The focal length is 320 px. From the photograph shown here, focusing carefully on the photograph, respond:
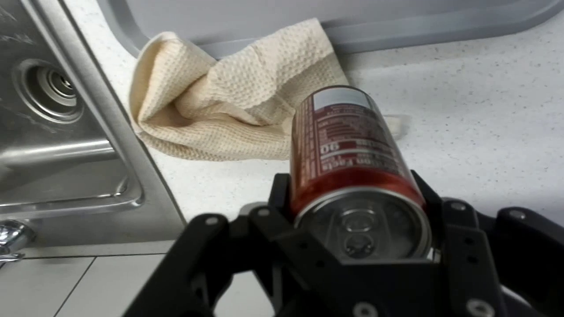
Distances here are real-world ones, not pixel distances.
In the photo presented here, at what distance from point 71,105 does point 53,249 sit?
264 mm

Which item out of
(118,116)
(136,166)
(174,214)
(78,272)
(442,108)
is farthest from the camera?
(78,272)

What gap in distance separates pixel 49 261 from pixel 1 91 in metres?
0.312

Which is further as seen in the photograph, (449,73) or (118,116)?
(118,116)

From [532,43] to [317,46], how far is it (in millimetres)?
201

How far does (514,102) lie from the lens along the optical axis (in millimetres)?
328

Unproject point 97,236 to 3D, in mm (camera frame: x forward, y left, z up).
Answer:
(544, 318, -138)

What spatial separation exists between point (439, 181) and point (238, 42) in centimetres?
28.8

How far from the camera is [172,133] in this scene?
309 millimetres

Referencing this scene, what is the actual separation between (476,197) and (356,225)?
0.347m

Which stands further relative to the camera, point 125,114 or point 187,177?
point 187,177

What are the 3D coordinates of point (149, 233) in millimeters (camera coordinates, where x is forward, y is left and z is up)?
(522, 220, -127)

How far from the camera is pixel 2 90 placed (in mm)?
551

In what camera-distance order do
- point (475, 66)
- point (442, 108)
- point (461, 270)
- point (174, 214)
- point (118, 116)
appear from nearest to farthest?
1. point (461, 270)
2. point (475, 66)
3. point (442, 108)
4. point (118, 116)
5. point (174, 214)

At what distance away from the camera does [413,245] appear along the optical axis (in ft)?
0.441

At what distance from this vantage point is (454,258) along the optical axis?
8.5 cm

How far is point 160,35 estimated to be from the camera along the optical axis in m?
0.274

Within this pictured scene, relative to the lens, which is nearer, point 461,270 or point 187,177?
point 461,270

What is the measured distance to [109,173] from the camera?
54.2 centimetres

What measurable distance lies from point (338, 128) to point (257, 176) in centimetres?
28.4

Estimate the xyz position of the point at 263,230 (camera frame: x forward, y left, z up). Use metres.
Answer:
(0.108, 0.007, -0.025)

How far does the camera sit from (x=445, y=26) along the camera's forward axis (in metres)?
0.281

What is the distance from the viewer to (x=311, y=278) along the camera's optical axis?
0.259 ft
